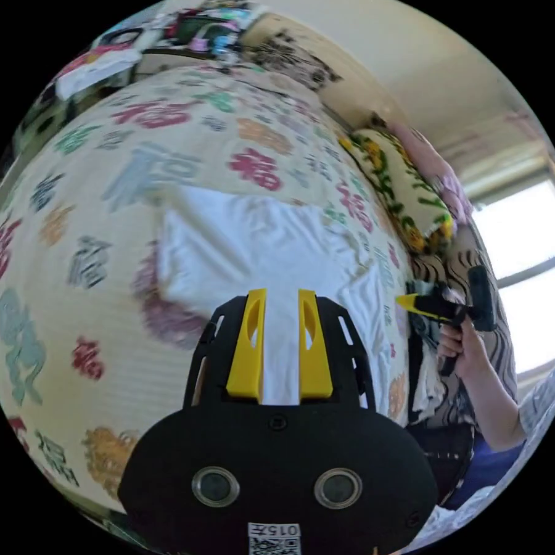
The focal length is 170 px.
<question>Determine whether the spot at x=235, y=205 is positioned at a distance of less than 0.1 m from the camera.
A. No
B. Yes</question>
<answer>A.</answer>
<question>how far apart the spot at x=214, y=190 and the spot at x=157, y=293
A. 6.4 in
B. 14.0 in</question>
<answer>A.</answer>
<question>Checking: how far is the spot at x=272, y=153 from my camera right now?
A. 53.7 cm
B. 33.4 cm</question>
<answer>B.</answer>
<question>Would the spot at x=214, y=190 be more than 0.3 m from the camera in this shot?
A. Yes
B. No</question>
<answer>B.</answer>
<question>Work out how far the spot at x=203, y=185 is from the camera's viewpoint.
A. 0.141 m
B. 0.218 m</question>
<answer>B.</answer>
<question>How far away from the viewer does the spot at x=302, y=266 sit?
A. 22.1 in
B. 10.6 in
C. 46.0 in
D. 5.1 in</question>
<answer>B.</answer>
